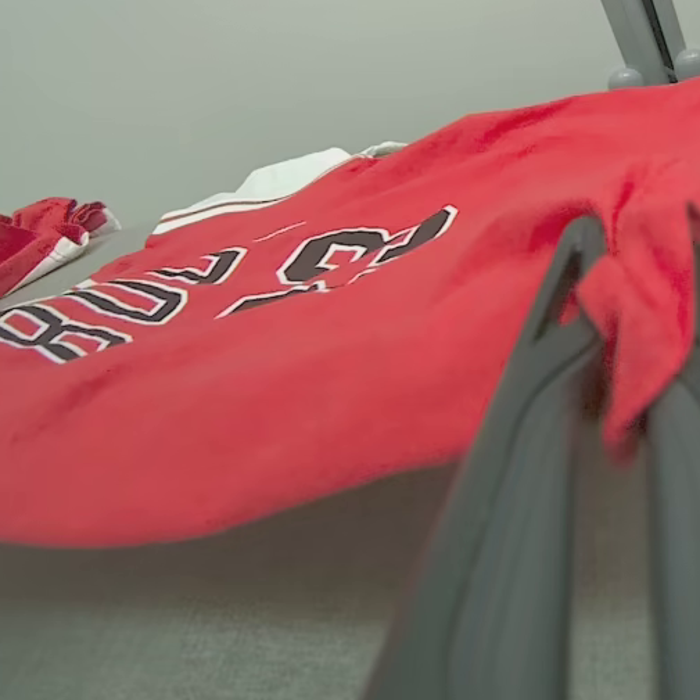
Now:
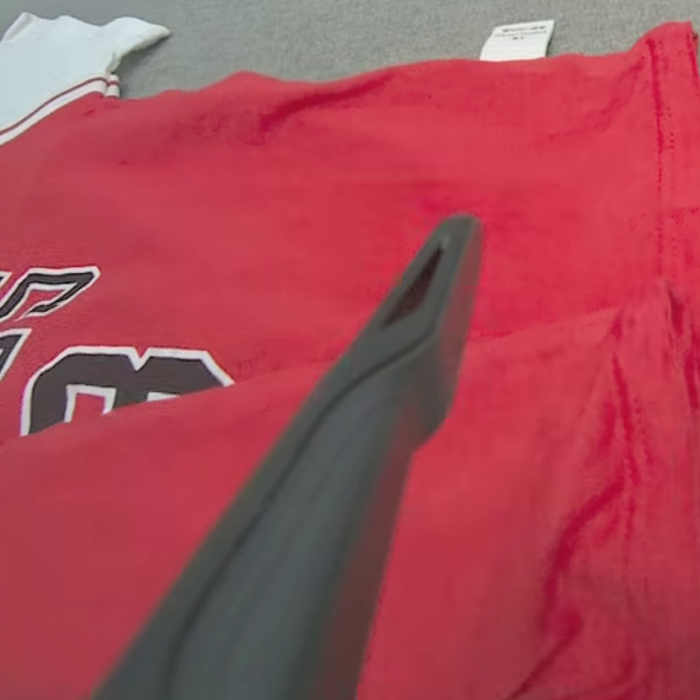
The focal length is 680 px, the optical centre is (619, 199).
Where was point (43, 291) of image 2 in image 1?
moved
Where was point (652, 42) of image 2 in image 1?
moved
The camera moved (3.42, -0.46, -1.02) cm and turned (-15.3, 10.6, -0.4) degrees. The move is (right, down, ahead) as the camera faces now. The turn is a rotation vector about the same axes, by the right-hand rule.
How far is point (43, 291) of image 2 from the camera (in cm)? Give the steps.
Match in image 1: it moved, so can't triangulate
Depth by eye ≈ 23.9 cm
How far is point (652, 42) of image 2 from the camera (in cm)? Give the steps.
Match in image 1: it moved, so can't triangulate
Depth by eye ≈ 24.8 cm
